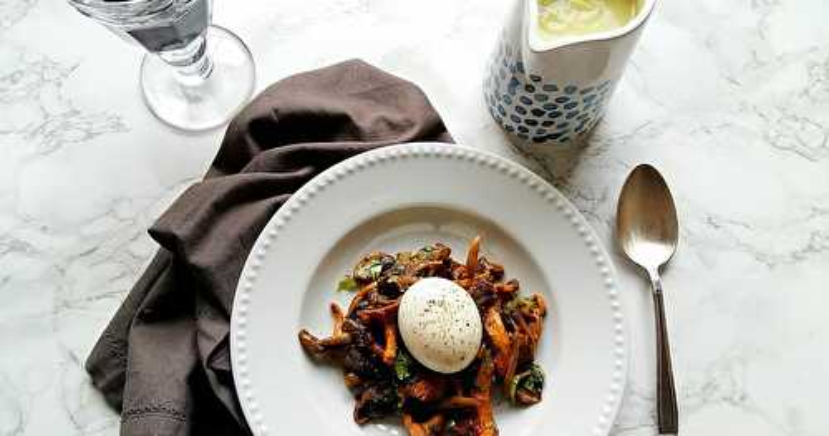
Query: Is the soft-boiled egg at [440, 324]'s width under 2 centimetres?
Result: no
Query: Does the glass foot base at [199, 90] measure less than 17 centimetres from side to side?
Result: yes
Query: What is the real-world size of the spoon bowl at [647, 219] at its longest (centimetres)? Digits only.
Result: 6.4
